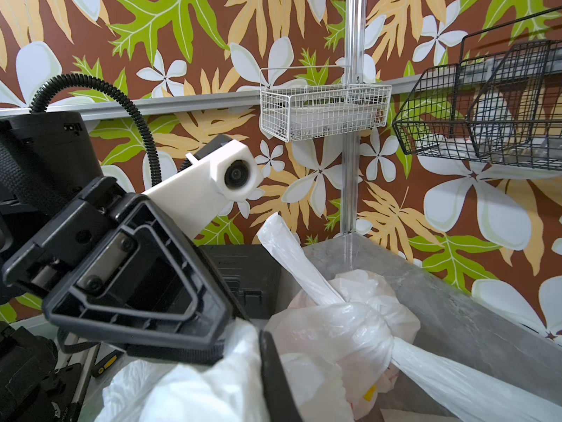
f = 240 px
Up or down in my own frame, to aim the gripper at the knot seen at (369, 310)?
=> down
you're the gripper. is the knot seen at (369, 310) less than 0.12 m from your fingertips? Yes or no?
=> no
